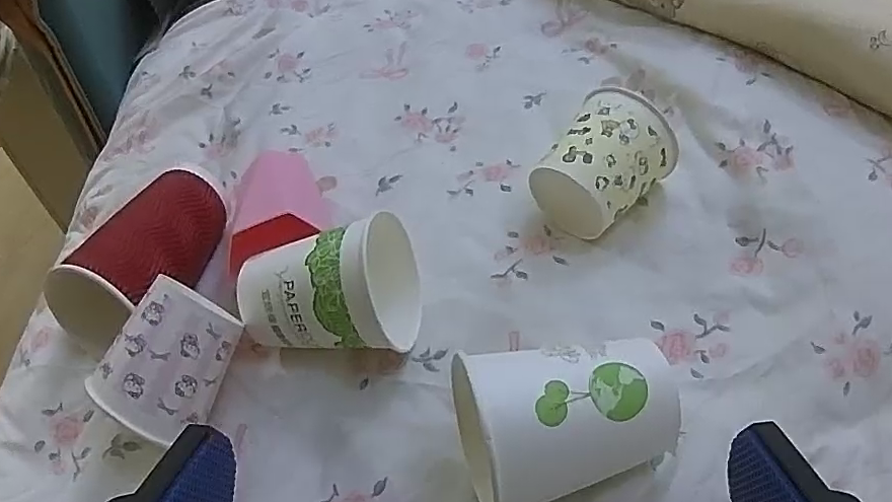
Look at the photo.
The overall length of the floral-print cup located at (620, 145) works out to 9.0cm.
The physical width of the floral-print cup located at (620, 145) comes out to 5.7cm.
